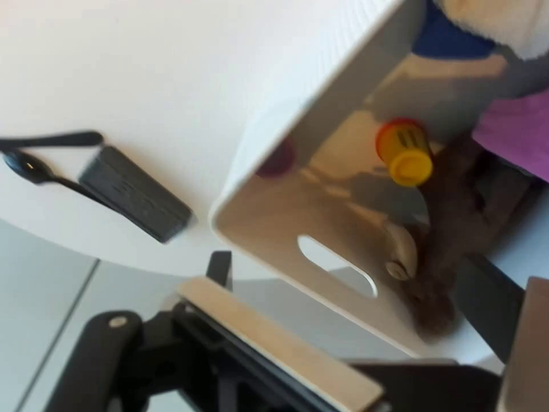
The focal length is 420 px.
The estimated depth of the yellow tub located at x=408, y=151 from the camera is 382 mm.
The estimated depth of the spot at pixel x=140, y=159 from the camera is 481 mm.
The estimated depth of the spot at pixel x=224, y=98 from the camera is 432 mm.
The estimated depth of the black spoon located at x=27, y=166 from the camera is 482 mm.
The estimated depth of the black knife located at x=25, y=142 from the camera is 471 mm.
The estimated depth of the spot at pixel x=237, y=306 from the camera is 106 mm.
